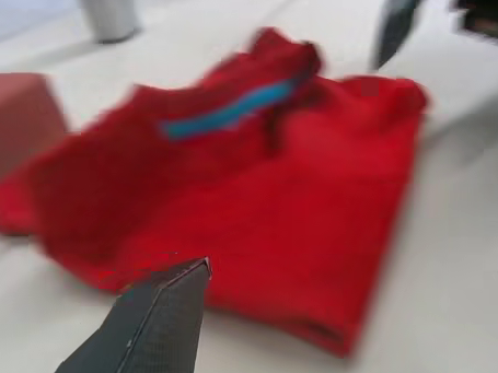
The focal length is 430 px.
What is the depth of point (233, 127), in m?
0.27
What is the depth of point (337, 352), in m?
0.17
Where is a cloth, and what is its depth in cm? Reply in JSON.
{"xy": [268, 170], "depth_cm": 25.9}
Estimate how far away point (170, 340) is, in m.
0.07
